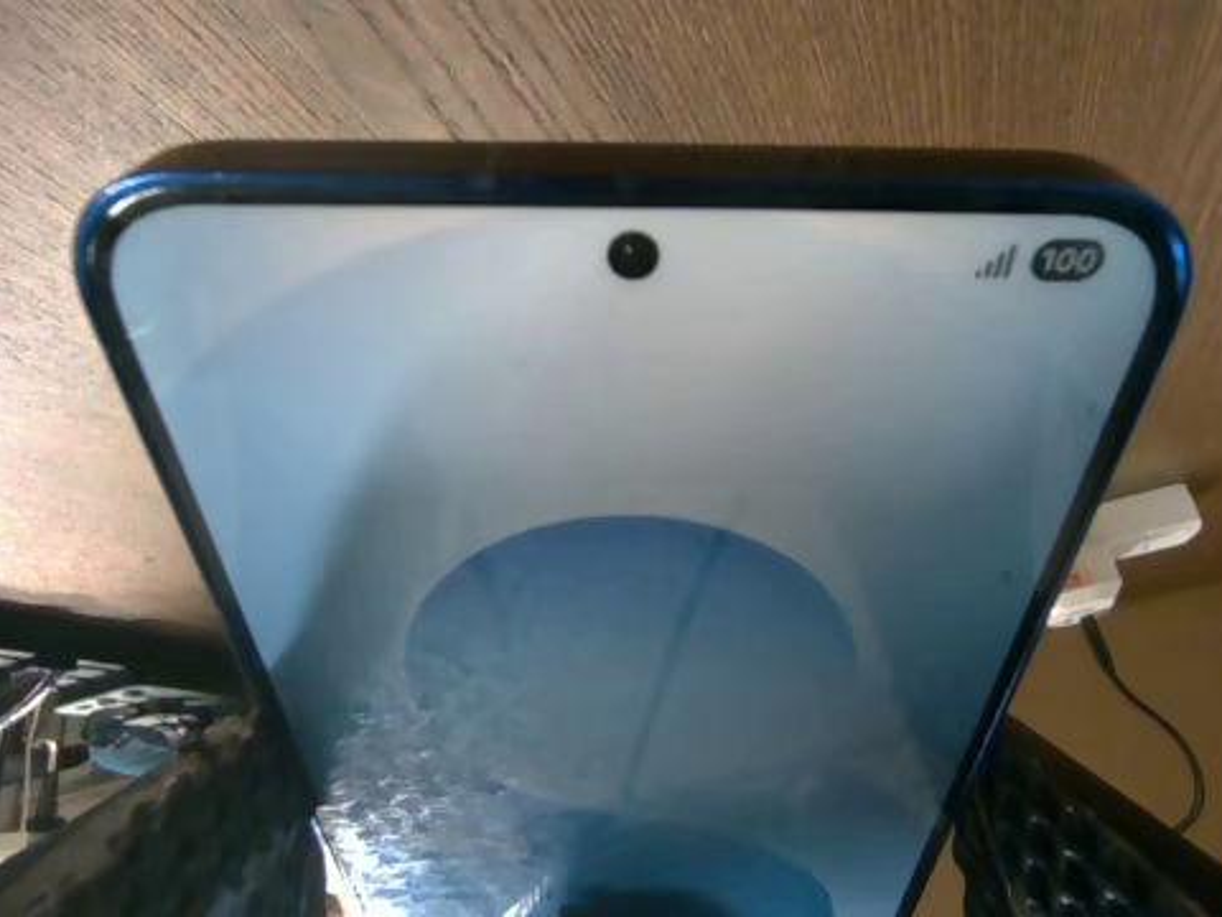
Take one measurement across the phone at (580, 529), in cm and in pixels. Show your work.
Physical span: about 7.6 cm
Edge pixels: (184, 526), (1080, 535)
Span in pixels = sqrt((1080 - 184)^2 + (535 - 526)^2) = 896 px
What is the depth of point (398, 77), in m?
0.16
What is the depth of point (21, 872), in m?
0.06
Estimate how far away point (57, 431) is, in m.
0.25
